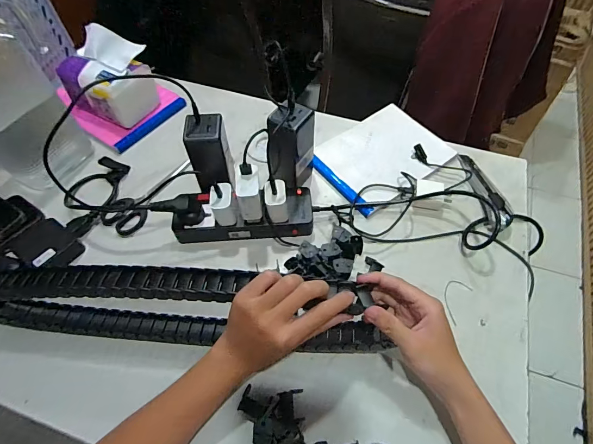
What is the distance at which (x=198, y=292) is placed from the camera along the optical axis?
1.227 feet

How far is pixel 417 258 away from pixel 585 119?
2230 millimetres

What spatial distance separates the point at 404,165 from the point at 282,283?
0.372 m

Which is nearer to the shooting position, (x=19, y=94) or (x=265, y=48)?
(x=19, y=94)

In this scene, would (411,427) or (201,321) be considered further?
(201,321)

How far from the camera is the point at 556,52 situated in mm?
1363

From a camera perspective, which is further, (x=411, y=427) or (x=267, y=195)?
(x=267, y=195)

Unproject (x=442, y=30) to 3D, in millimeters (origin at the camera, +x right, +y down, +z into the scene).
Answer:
(288, -378, 696)

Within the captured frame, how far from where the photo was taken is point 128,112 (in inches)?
25.82

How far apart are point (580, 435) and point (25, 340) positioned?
1508 millimetres

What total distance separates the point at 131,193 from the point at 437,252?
0.503 metres

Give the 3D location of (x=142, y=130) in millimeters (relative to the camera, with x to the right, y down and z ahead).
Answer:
(-291, -174, 687)

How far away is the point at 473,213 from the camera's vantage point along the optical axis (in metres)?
0.554

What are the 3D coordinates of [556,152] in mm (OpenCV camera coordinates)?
(1488, -400, 1997)

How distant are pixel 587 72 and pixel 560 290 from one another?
1587 mm

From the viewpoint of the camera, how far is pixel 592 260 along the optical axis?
4.725 feet

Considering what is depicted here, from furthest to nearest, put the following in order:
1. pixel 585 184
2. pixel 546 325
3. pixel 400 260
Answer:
1. pixel 585 184
2. pixel 546 325
3. pixel 400 260

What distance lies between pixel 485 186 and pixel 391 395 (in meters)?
0.360

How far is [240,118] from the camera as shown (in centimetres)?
75.7

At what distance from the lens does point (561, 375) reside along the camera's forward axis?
1255mm

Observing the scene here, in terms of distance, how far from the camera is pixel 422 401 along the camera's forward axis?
0.409 metres

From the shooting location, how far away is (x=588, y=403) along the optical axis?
1159 millimetres

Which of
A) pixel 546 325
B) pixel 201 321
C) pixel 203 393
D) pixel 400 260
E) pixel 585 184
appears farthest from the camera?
pixel 585 184
